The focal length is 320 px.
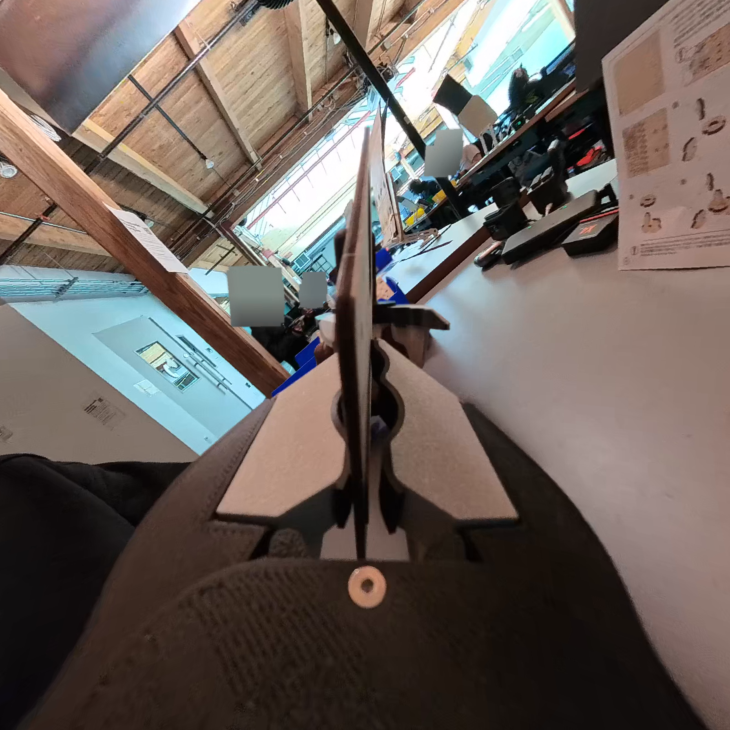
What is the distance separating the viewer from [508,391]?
27.4 cm

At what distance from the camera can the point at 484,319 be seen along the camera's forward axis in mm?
423

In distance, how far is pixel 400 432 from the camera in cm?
8.4

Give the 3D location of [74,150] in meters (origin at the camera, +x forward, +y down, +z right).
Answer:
(3.035, -2.006, -2.727)

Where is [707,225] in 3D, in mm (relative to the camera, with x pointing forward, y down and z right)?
(219, -97, 239)

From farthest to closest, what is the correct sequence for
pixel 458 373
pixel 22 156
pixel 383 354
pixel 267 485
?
pixel 22 156 → pixel 458 373 → pixel 383 354 → pixel 267 485

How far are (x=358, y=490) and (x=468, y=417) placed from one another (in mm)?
36

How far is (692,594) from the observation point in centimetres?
11.4

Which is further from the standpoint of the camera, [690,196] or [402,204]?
[402,204]

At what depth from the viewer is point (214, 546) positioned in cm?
5.9

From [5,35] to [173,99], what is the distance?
7.583ft

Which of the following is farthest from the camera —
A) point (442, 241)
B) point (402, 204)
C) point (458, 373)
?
point (402, 204)

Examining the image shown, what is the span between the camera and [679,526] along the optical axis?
131mm

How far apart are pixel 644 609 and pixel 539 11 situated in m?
6.895

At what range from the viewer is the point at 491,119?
2.244m

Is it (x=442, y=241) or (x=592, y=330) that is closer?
(x=592, y=330)

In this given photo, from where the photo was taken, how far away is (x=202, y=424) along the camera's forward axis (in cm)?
436.0

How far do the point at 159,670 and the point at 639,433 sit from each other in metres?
0.220

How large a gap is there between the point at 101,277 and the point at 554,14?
23.718 feet

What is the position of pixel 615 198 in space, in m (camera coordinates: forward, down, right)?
(0.412, -0.217, 0.328)

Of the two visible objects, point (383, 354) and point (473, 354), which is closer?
point (383, 354)

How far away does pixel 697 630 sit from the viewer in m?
0.107

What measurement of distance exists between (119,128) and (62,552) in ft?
15.071
